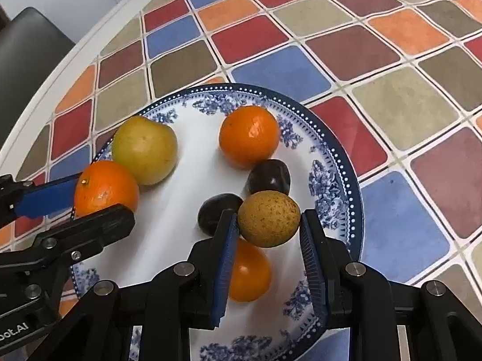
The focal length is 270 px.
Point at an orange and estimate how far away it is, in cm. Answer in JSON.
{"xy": [248, 138], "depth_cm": 16.0}
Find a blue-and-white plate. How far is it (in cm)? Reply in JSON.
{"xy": [260, 336], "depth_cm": 12.0}
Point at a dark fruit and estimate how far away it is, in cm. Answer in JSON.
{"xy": [211, 210], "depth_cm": 14.9}
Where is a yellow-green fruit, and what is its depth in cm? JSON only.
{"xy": [145, 146], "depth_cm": 16.2}
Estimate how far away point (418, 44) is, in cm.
22.4
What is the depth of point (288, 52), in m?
0.243
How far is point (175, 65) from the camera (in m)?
0.266
